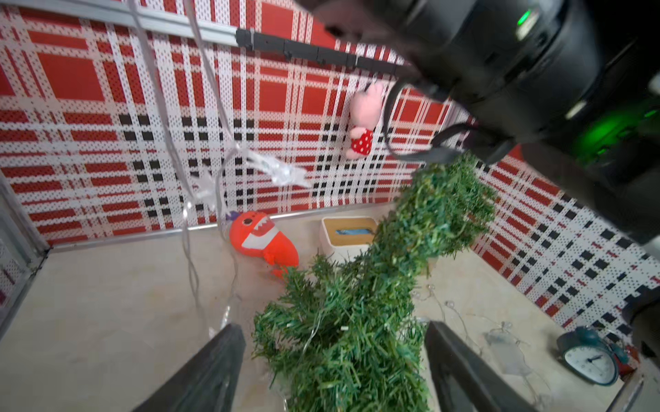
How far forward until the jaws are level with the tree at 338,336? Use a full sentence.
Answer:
To be level with the tree at 338,336, the gripper must still advance 7.8 cm.
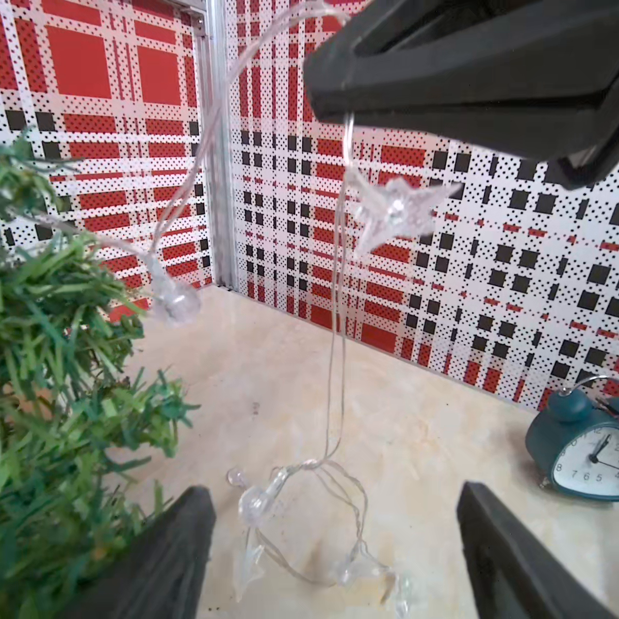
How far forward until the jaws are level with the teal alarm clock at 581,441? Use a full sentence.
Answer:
To be level with the teal alarm clock at 581,441, the gripper must still advance 17.2 cm.
